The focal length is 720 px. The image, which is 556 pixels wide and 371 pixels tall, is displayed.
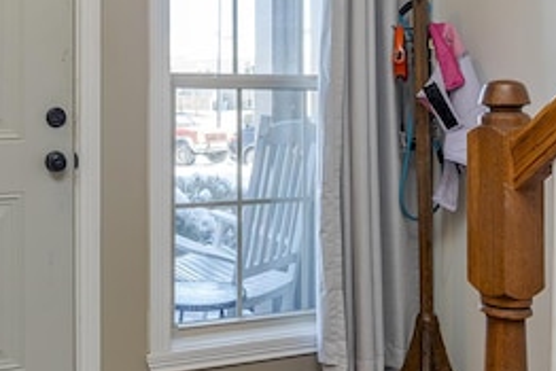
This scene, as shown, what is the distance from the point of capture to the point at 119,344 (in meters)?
2.34

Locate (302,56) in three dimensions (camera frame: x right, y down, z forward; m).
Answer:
(0.09, -0.48, 2.64)

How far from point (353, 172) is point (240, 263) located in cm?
52

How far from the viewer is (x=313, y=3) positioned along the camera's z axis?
8.62 feet

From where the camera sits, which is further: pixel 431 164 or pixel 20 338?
pixel 431 164

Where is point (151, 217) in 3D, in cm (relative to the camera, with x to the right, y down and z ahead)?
(-41, 10, 234)

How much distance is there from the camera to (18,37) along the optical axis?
2.07 metres

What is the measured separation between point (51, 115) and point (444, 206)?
140 cm

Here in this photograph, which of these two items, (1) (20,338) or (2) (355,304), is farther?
(2) (355,304)

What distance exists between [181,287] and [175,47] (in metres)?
0.83

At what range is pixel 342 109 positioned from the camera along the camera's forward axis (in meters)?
2.50

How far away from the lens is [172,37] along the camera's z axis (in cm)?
238

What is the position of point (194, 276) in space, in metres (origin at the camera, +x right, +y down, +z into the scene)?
(-0.30, 0.31, 2.56)

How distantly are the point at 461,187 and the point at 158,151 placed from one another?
110 cm

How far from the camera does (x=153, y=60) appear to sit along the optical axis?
89.7 inches

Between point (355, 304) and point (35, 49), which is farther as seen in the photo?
point (355, 304)

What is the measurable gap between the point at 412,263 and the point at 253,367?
68 cm

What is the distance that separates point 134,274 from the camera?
7.68 ft

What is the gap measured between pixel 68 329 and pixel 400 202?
123cm

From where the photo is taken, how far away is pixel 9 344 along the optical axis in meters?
2.18

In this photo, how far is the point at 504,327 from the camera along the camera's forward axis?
1.05 meters
